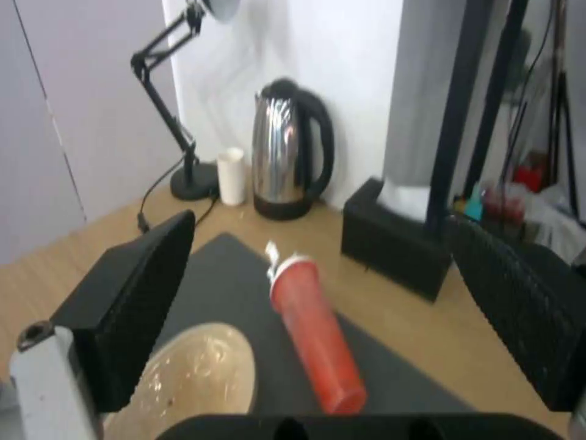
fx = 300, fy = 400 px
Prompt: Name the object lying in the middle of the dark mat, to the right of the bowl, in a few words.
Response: A red squeeze bottle

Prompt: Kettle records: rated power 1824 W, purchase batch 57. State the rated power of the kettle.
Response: The kettle's rated power is 1824 W.

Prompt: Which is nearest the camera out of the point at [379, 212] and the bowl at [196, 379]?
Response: bowl at [196, 379]

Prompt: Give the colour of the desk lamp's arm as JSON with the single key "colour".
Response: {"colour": "black"}

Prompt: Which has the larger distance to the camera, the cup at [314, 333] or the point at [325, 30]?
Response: point at [325, 30]

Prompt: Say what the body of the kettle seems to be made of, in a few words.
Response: Shiny metal, likely stainless steel

